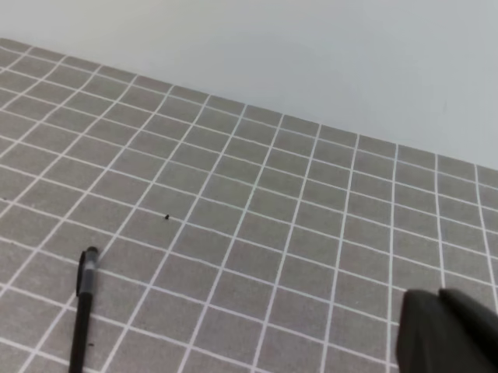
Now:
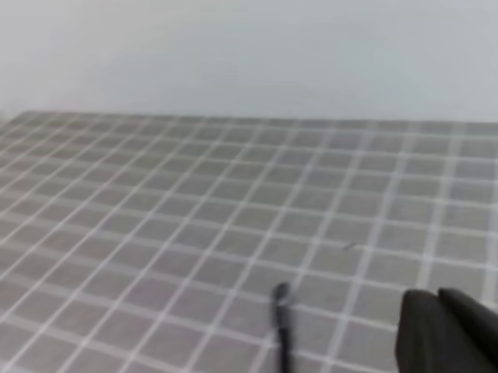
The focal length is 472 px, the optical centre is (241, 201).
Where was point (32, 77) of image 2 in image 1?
out of view
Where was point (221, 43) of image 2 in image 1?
out of view
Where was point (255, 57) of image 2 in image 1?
out of view
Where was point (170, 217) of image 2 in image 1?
out of view
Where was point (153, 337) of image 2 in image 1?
out of view
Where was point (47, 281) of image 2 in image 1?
out of view
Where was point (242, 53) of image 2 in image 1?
out of view
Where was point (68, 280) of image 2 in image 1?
out of view
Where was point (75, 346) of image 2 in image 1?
out of view
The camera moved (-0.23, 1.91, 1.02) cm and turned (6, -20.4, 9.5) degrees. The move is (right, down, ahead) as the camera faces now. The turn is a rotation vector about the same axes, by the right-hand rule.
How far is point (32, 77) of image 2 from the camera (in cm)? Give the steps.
Match in image 1: out of view, so can't triangulate
Depth by eye ~ 71.0 cm
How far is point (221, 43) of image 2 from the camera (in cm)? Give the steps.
Match in image 1: out of view, so can't triangulate
Depth by eye ~ 58.3 cm
